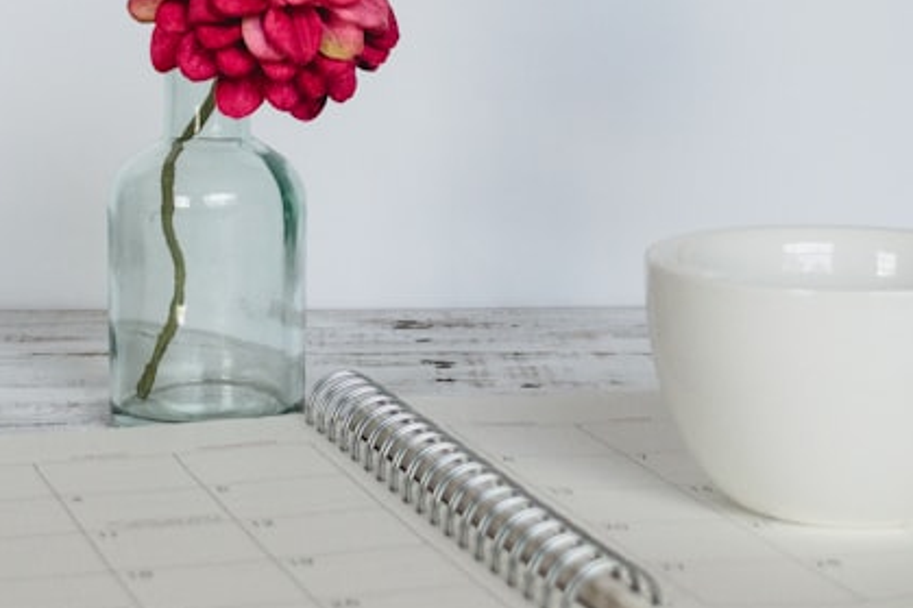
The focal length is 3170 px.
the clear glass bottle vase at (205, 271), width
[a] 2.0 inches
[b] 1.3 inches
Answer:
[a]
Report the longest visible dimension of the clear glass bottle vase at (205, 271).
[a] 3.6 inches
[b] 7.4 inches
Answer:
[a]
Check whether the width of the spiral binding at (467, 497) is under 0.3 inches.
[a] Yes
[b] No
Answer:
[b]
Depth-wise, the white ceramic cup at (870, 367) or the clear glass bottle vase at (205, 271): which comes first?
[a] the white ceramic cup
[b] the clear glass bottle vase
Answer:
[a]
